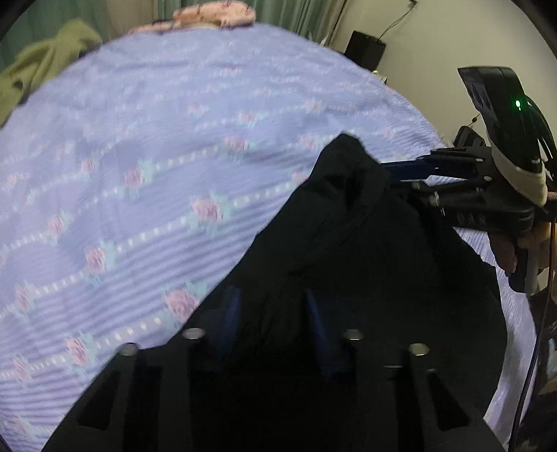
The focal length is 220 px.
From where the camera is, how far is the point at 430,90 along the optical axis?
130.6 centimetres

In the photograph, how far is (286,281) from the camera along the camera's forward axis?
12.1cm

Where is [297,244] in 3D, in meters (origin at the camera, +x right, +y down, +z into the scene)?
(0.011, 0.011, 0.132)

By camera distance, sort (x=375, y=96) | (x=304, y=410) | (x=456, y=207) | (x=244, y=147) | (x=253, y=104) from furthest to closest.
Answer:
(x=375, y=96) > (x=253, y=104) > (x=244, y=147) > (x=456, y=207) > (x=304, y=410)

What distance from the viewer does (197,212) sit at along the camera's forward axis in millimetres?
142

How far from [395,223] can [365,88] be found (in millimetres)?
354

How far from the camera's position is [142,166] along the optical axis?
0.149m

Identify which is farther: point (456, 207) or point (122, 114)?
point (122, 114)

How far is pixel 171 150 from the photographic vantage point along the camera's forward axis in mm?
163

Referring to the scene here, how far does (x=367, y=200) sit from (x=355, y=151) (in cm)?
6.4

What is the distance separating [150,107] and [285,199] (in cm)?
19.4

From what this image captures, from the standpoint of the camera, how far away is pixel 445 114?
1.281 meters

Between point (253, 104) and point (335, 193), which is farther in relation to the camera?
point (253, 104)

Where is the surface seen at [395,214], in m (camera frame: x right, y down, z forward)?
(0.105, -0.012, 0.181)

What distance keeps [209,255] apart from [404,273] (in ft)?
0.457

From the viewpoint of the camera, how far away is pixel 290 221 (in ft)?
0.463

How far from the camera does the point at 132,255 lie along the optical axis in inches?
4.64

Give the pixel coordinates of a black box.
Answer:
(365, 49)
